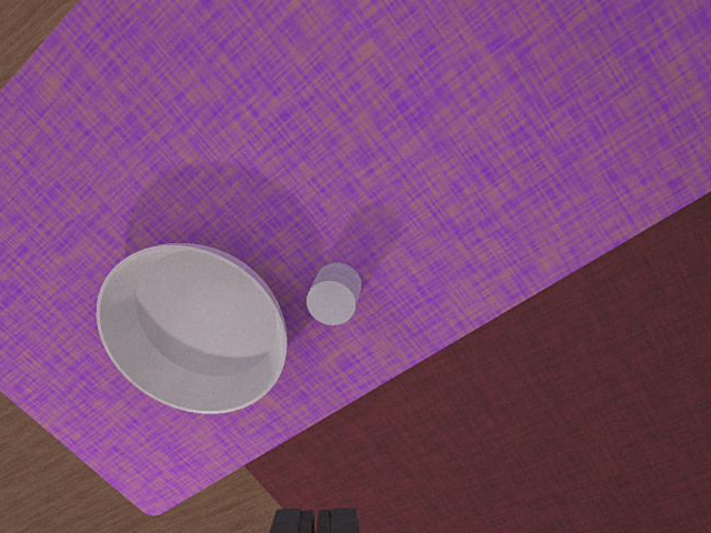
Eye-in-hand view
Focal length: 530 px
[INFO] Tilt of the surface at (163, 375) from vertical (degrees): 28 deg
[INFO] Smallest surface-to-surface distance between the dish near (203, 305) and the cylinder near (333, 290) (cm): 2.1cm
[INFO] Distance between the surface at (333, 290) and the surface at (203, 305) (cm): 11.5cm
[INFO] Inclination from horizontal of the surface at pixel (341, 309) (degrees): 0 deg
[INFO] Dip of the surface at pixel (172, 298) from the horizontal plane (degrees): 0 deg
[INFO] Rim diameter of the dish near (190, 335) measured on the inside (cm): 13.6cm
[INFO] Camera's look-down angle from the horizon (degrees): 65 deg
